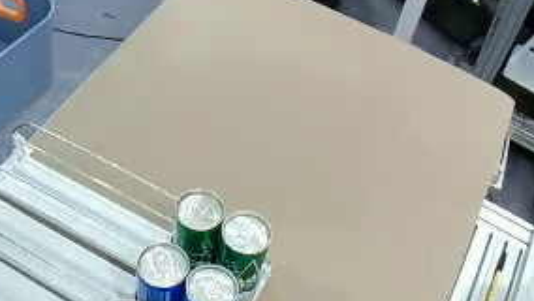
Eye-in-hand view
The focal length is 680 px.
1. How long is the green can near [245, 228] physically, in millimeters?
approximately 77 millimeters
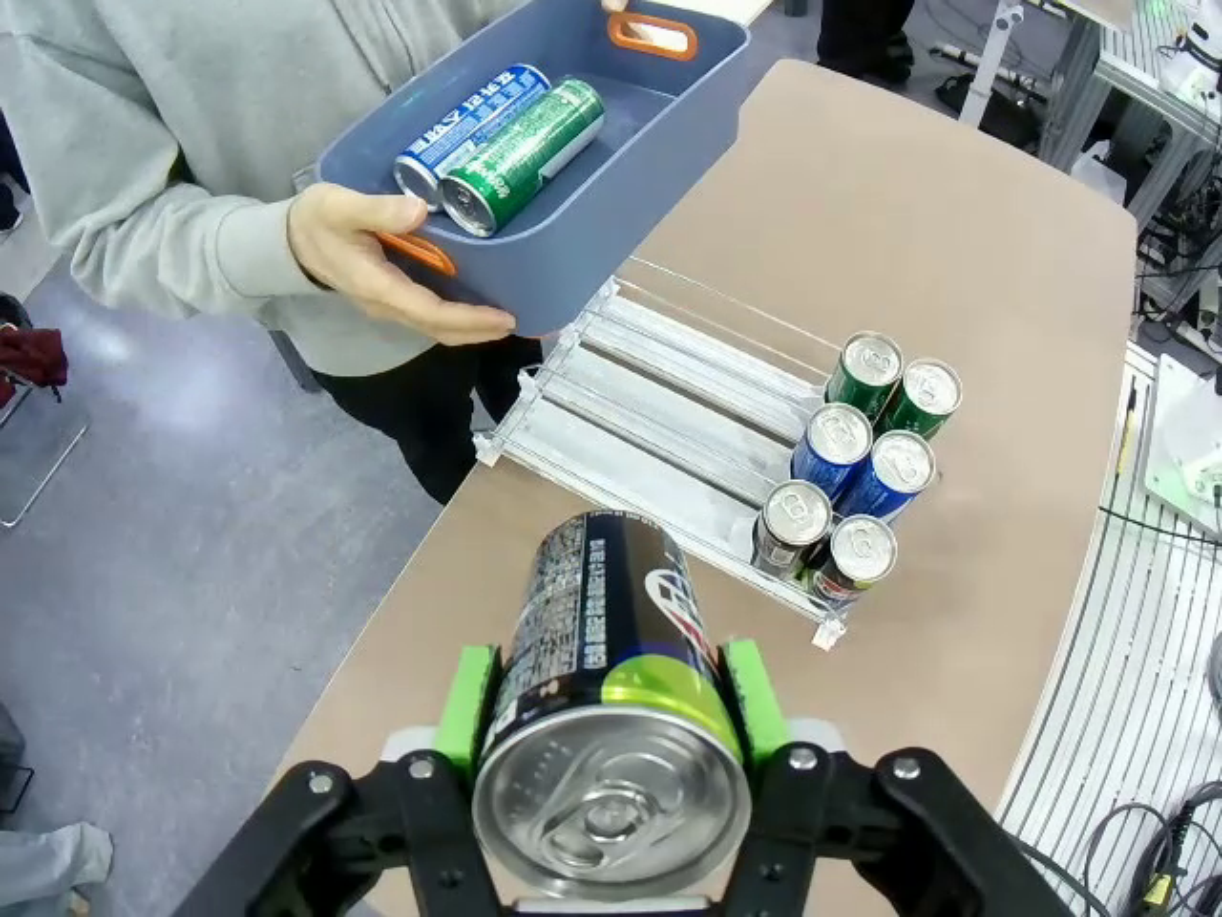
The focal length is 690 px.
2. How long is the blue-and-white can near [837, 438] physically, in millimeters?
approximately 66 millimeters
